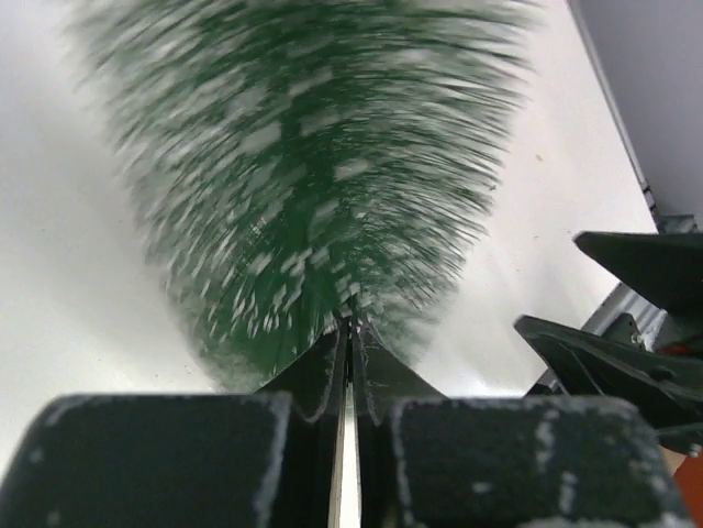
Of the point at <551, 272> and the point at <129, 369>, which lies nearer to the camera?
the point at <129, 369>
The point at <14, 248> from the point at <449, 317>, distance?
36.8 cm
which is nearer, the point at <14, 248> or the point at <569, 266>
the point at <14, 248>
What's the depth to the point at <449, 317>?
44.5 cm
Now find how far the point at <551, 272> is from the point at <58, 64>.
51.4 cm
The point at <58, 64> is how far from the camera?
29.2 cm
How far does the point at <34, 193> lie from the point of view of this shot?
28.6 cm
